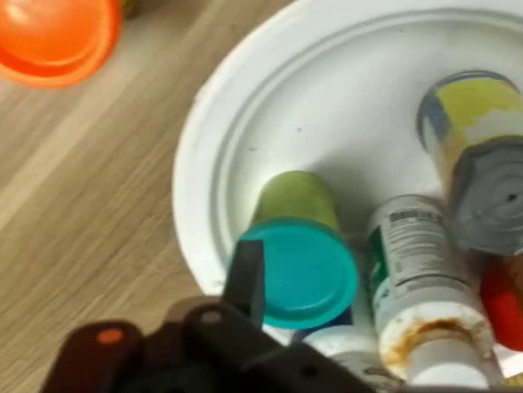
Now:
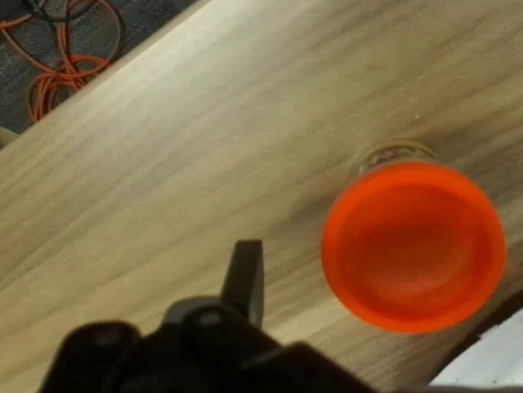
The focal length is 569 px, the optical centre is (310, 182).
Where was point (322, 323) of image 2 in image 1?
[85, 126]
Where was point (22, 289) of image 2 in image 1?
out of view
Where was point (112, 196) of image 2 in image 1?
out of view
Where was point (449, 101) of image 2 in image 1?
out of view
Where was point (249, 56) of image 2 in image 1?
out of view
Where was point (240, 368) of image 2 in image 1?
on the gripper
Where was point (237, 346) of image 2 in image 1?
on the gripper
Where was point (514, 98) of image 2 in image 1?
out of view
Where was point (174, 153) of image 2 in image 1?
out of view
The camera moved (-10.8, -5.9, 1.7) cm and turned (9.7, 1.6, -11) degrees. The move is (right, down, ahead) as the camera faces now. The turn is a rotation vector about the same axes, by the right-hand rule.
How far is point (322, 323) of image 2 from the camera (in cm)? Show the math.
Match in image 1: (85, 126)
Lens distortion: small
Without the rotation = (85, 126) rotated by (-9.7, -1.6, 11) degrees = (74, 178)
Disparity in x = 74 - 322 = -248 px
Pixels from centre = 74 - 310 = -236 px
Depth = (focal length * move right - pixels from centre * move ahead) / disparity = (569 * (-10.8) - (-236) * 1.7) / (-248) = (-6145.2 - (-401.2)) / (-248) = -5744 / (-248) = 23.2 cm
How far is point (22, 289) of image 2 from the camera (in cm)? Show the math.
Match in image 1: out of view, so can't triangulate
Depth: about 23.7 cm
